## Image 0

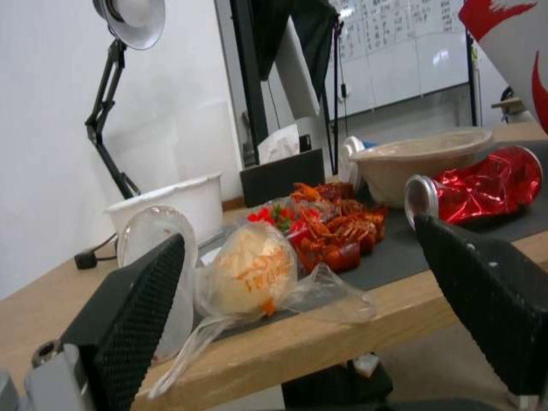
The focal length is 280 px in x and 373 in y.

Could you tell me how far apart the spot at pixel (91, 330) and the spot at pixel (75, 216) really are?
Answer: 36.4 inches or so.
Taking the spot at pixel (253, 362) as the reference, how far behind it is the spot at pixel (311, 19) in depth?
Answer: Around 46.7 inches, I think.
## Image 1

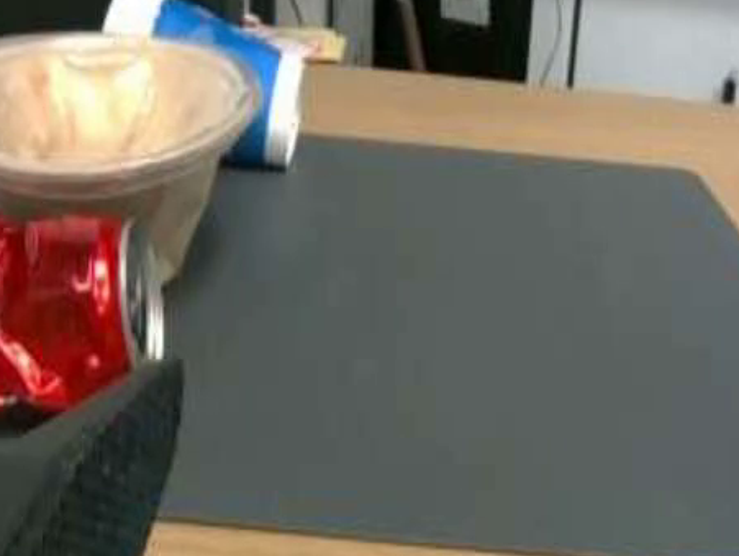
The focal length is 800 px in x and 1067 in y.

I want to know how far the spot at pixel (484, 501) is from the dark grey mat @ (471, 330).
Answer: About 4.3 inches.
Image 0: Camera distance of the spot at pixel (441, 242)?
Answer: Close to 4.0 inches.
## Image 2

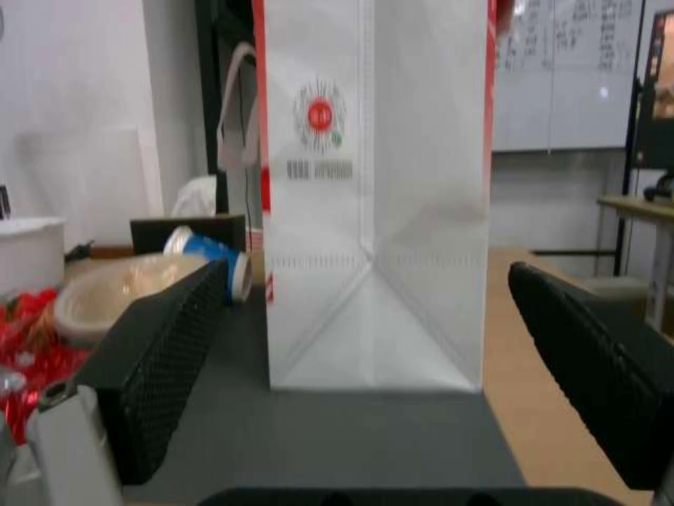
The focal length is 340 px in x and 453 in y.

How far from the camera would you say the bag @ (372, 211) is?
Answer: The depth is 11.5 inches.
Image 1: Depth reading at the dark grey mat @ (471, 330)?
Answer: The dark grey mat @ (471, 330) sits about 14.4 inches away.
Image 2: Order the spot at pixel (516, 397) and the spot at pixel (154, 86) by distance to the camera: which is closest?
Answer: Going with the spot at pixel (516, 397).
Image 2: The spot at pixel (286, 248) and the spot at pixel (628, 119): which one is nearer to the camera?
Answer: The spot at pixel (286, 248) is in front.
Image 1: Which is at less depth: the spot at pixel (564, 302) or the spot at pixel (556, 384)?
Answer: The spot at pixel (556, 384) is closest.
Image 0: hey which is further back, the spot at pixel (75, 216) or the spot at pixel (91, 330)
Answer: The spot at pixel (75, 216) is further.
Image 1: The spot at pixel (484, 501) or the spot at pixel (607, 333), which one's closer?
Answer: I'd say the spot at pixel (484, 501).
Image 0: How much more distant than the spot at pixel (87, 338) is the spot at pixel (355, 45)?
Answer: Estimated 98.8 inches.
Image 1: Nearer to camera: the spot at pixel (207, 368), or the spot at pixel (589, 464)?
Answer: The spot at pixel (589, 464), by the look of it.
